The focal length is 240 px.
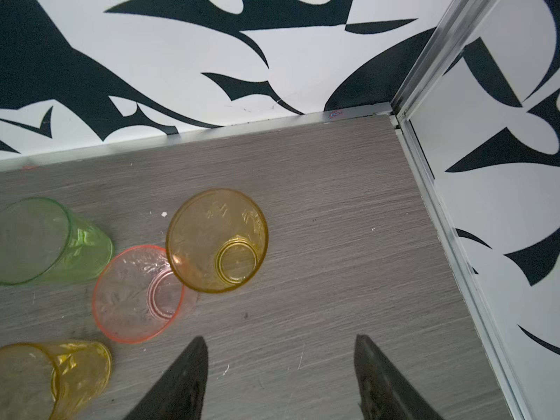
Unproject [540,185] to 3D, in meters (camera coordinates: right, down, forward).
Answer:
(0.308, -0.027, 0.273)

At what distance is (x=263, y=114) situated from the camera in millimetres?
416

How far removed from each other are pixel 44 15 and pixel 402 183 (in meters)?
0.480

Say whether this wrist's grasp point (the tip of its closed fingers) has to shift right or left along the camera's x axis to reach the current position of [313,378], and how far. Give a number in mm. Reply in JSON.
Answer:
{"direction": "right", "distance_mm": 41}

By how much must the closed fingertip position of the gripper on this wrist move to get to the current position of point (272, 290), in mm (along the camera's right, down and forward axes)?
(-11, 51, 222)

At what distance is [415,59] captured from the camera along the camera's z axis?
0.383 meters

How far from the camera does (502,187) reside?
0.316 m

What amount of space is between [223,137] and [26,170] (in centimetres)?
29.4

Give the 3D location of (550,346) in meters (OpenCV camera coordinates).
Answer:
(0.338, 0.159, 0.288)

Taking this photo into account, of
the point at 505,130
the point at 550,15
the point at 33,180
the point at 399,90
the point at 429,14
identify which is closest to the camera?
the point at 550,15

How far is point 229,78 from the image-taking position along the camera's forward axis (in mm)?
344

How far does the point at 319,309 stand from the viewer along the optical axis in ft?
1.020

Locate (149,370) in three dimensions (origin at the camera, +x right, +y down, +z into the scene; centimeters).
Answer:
(-15.6, 18.1, 28.2)

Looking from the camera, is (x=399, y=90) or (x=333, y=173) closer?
(x=333, y=173)

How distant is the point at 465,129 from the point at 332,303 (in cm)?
31.7

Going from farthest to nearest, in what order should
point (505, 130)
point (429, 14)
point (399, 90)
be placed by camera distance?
point (399, 90) → point (429, 14) → point (505, 130)

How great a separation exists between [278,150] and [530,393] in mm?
482

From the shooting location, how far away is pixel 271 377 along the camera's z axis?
28.4 cm

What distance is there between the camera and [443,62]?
1.179 ft

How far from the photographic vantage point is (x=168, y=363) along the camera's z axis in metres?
0.285

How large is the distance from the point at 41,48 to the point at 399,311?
52.3 centimetres

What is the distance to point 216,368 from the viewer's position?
0.285m

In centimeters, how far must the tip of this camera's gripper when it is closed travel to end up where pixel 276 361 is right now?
23.2

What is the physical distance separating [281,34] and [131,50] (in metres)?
0.186

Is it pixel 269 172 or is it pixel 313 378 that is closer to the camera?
pixel 313 378

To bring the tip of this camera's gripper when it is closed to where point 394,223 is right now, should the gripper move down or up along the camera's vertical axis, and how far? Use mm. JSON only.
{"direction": "up", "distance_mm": 31}
